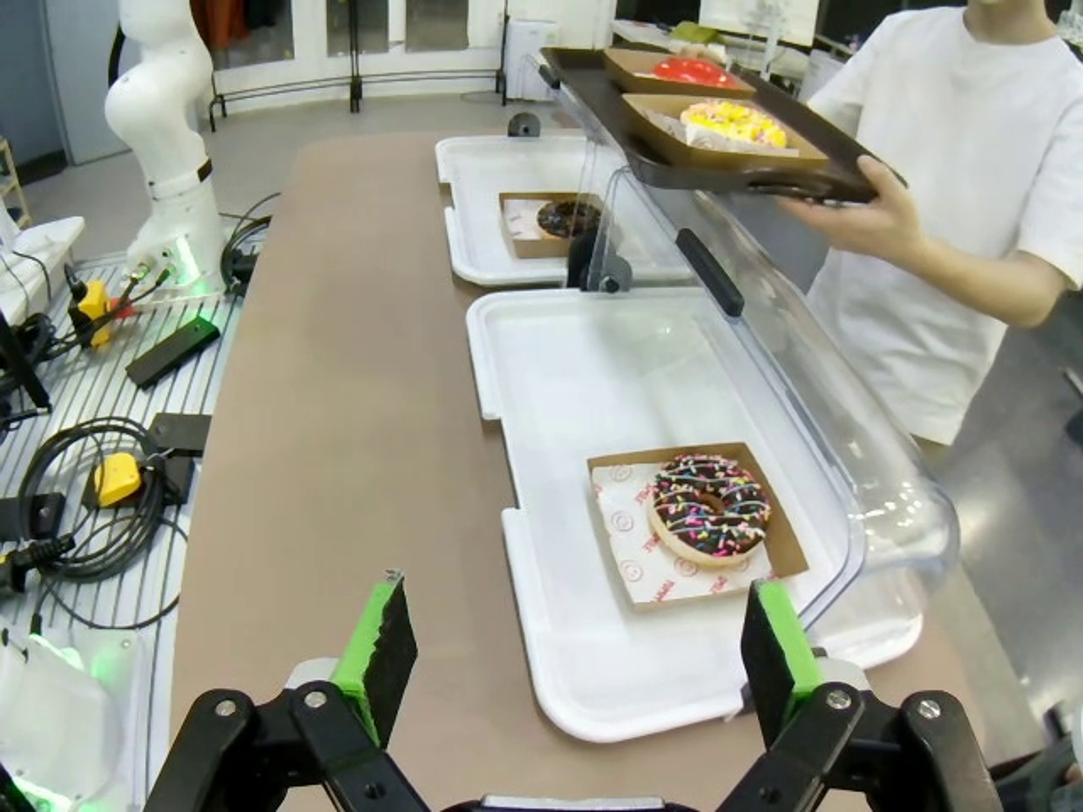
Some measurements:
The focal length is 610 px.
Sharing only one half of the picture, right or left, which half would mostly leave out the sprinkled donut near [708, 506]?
left
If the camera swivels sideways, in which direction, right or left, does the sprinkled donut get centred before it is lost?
right
